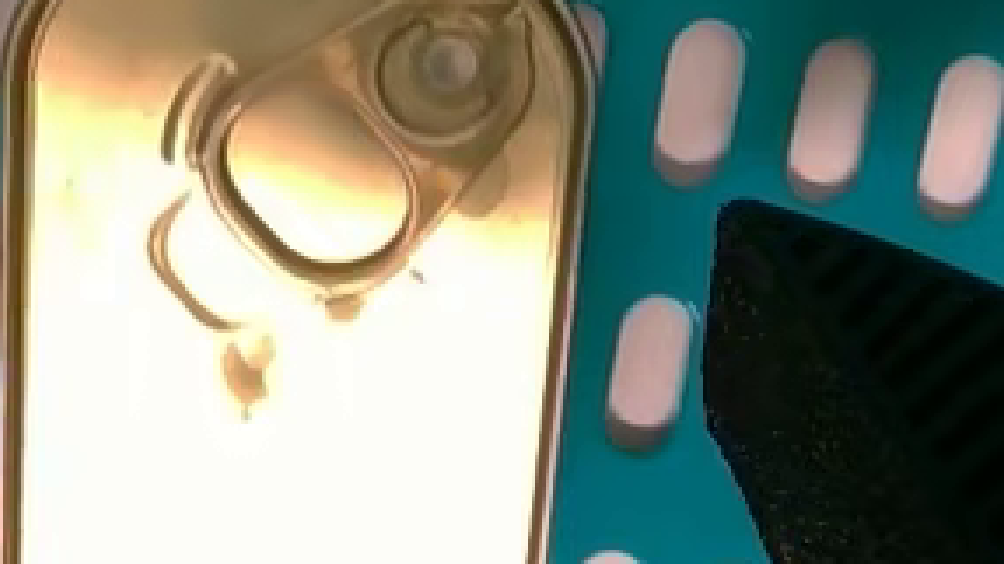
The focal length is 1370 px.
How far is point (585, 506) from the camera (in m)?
0.191
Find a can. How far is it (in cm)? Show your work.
Pixel: (295, 124)
Opposite edges: (3, 361), (556, 413)
Apparent size = √((556 - 3)² + (413 - 361)²) = 555 px
Physical size ≈ 5.6 cm
Depth = focal length × physical size / apparent size = 1370 × 5.6 / 555 = 13.8 cm
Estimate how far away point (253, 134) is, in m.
0.132
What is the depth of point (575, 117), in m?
0.132
